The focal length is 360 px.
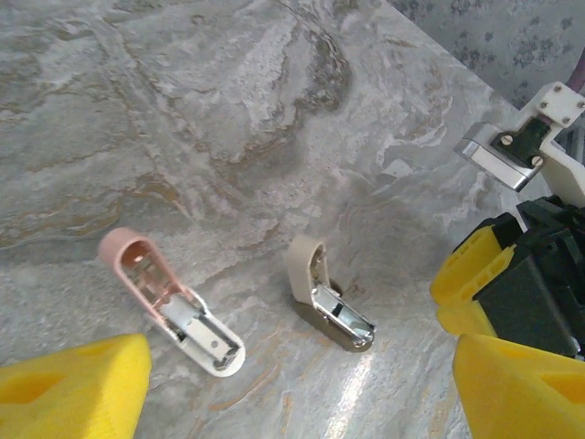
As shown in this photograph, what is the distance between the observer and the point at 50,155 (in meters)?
0.236

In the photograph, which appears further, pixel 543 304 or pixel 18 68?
pixel 18 68

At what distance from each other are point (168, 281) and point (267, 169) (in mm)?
129

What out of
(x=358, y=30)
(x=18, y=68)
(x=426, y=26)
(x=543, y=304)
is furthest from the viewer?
(x=426, y=26)

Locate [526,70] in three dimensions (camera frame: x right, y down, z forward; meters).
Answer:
(0.321, -0.209, 0.498)

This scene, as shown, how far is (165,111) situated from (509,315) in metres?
0.273

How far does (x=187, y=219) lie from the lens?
0.255 metres

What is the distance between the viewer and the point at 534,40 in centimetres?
46.8

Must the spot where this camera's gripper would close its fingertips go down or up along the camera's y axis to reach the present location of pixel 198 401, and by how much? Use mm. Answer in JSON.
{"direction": "down", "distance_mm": 75}

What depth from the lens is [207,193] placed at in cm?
26.8

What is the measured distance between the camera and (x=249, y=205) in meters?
0.277

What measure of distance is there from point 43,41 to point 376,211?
294 millimetres

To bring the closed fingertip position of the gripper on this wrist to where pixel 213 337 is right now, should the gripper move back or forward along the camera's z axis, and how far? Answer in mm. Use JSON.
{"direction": "forward", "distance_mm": 123}

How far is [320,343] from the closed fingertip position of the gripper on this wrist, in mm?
174

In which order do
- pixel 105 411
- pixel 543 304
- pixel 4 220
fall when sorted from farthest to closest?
pixel 4 220
pixel 543 304
pixel 105 411

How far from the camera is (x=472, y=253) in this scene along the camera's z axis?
0.821ft

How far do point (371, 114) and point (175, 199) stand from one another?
8.57 inches

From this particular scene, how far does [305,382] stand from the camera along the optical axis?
243mm

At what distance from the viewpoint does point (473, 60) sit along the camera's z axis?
20.37 inches

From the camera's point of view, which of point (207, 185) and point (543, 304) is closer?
point (543, 304)

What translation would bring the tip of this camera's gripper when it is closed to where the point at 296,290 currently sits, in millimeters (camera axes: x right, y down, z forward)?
(-2, 12, 145)

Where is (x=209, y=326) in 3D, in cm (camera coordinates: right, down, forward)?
(-5.2, 6.4, 21.5)

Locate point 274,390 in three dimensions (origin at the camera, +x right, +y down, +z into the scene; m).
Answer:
(-0.015, 0.111, 0.234)

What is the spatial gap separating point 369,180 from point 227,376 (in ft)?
0.672

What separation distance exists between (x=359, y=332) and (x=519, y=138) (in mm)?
158

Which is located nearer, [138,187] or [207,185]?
[138,187]

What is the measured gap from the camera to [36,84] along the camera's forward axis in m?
0.250
